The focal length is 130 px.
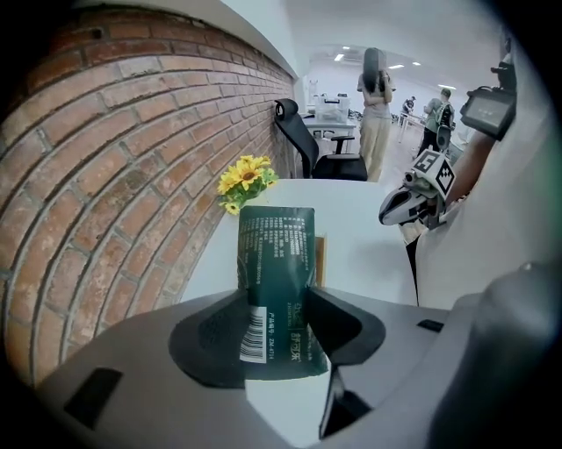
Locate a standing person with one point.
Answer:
(377,115)

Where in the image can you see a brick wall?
[113, 174]

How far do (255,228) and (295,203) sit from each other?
1.199 feet

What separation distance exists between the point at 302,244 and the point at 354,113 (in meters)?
5.395

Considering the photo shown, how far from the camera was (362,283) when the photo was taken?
0.872 ft

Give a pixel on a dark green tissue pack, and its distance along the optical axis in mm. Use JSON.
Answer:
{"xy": [276, 254], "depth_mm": 104}

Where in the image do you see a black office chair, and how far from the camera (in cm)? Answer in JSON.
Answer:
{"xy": [311, 148], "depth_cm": 111.1}

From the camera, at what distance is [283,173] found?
1333mm

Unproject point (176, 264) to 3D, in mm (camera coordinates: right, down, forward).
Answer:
(-273, 104, 292)

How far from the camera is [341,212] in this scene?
0.407 m

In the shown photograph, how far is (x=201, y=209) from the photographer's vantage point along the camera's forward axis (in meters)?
0.374

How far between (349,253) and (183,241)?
17.46 inches

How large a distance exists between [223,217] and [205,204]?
0.306 feet

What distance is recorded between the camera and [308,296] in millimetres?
93

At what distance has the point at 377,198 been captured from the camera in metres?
0.423

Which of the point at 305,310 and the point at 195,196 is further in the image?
the point at 195,196

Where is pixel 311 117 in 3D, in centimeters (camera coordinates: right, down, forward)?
(46.4, -159.9, 162.5)

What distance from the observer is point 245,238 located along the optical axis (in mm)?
108

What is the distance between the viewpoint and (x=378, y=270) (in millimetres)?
276

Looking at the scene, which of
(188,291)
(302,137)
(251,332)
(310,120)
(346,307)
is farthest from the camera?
(310,120)

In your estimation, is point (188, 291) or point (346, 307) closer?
point (346, 307)
